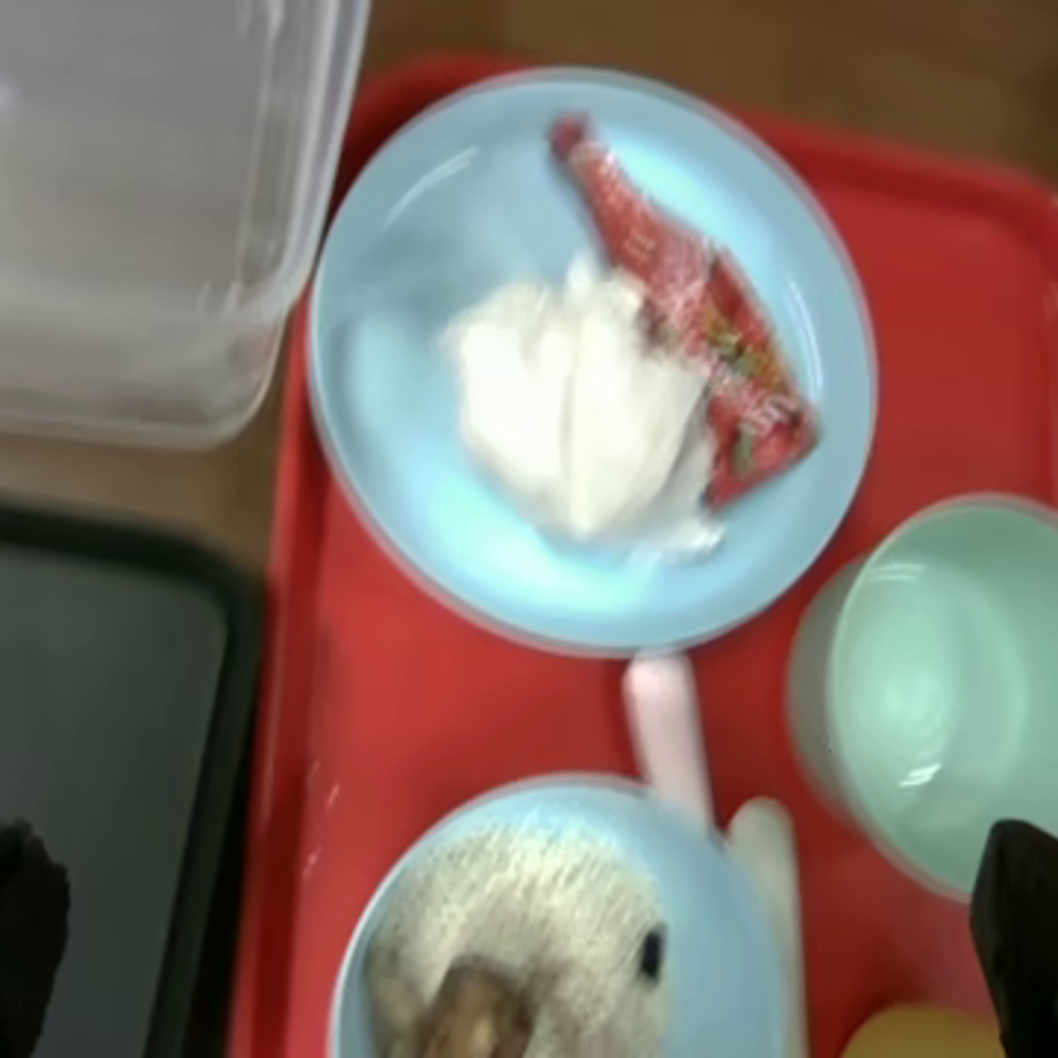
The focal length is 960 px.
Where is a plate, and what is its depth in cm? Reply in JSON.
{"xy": [462, 218], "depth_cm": 30.3}
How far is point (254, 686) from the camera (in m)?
0.27
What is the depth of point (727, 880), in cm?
27.9
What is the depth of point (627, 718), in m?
0.30
